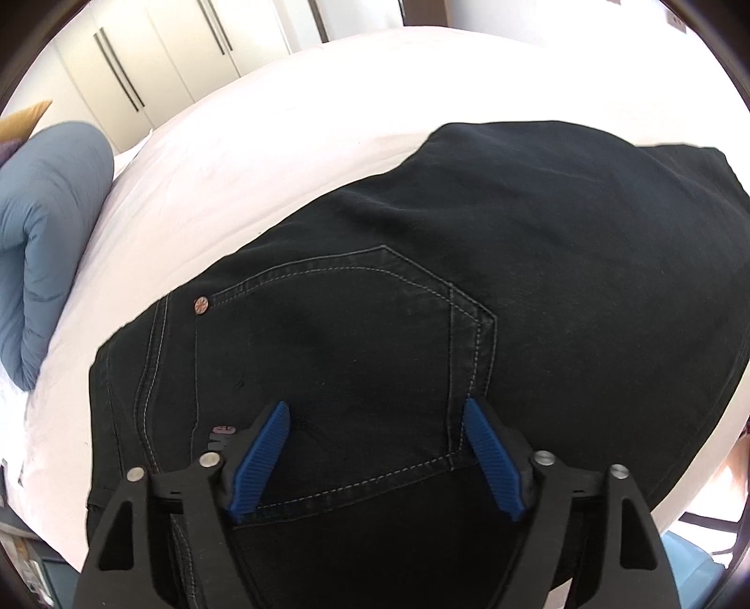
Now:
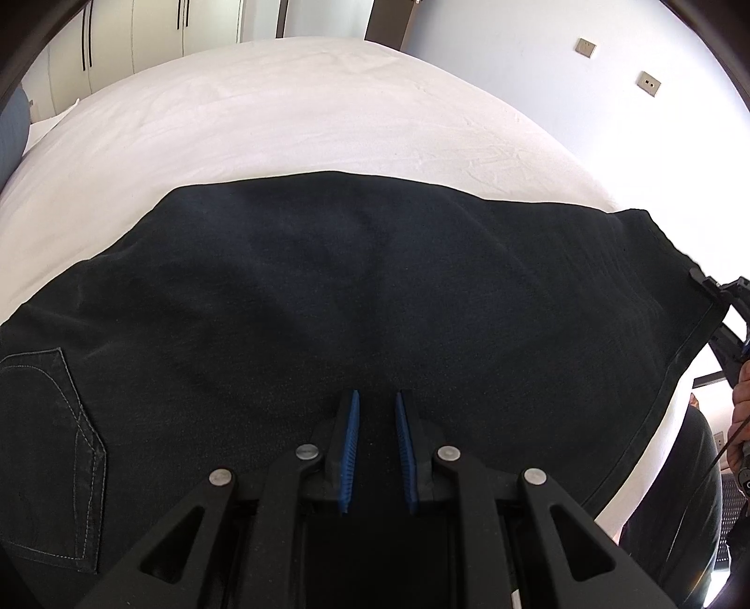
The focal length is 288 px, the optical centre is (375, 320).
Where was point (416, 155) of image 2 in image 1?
[577, 119]
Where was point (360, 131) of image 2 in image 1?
[528, 102]
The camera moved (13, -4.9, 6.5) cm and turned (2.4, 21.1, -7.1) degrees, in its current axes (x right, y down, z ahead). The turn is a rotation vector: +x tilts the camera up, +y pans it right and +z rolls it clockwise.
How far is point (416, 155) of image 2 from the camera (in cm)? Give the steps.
Same point in image 1: (577, 119)
Lens distortion: too large to triangulate
Depth by eye ≈ 22.7 cm
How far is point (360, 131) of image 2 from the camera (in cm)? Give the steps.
Same point in image 1: (528, 102)
Lens distortion: too large to triangulate
Depth by eye ≈ 23.6 cm
